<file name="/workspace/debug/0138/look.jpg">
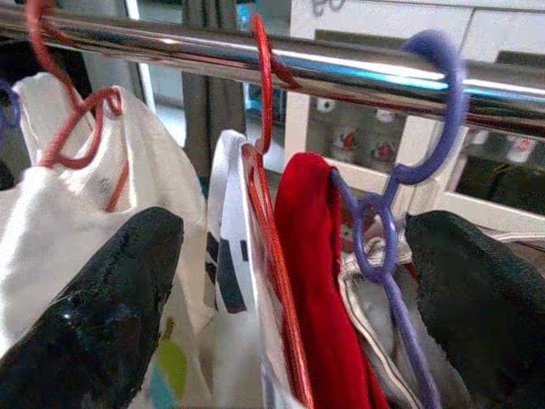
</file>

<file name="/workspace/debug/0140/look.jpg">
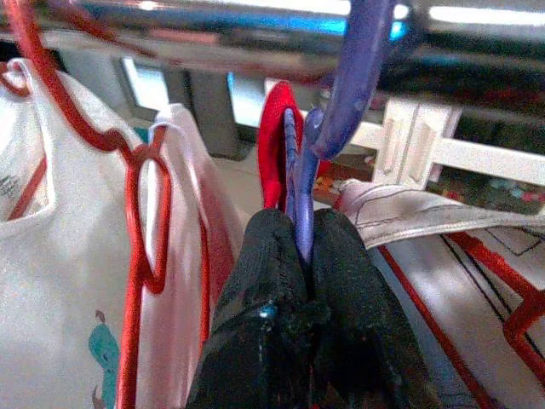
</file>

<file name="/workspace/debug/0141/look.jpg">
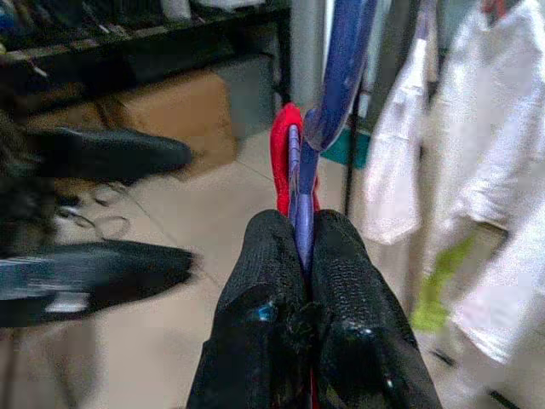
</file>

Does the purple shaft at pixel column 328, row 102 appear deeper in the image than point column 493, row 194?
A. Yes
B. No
B
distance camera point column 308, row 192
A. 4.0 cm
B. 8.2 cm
B
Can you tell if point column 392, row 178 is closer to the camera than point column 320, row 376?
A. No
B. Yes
A
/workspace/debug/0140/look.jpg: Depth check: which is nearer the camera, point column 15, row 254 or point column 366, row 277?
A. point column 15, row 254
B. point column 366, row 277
B
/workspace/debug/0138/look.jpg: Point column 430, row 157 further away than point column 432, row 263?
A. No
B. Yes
B
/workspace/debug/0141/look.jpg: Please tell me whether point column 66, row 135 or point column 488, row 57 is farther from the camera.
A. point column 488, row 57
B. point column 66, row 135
A
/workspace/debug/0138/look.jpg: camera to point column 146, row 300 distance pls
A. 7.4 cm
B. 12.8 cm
A
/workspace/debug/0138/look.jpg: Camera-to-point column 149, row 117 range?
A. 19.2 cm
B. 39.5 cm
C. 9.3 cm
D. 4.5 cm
B
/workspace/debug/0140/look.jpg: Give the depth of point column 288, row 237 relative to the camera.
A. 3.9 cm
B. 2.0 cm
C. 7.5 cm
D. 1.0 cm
C
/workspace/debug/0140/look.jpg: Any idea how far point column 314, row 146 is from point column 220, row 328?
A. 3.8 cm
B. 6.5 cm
A
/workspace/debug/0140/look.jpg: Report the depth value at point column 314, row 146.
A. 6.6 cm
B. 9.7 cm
A
